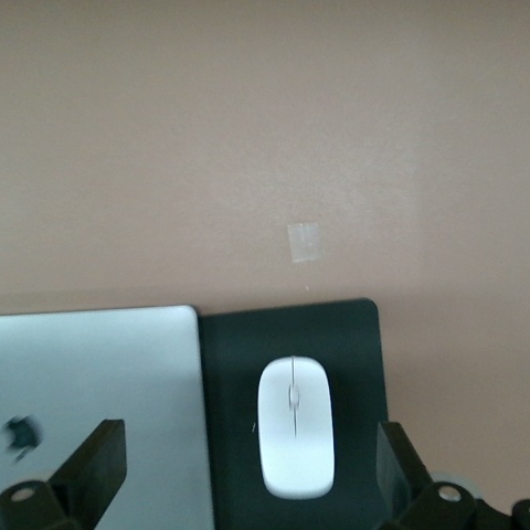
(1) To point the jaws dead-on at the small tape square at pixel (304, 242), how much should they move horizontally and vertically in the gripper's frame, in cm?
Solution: 3.0 centimetres right, then 6.8 centimetres up
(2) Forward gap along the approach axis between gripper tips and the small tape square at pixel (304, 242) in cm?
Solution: roughly 18.7 centimetres
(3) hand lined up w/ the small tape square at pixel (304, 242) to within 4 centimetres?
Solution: no
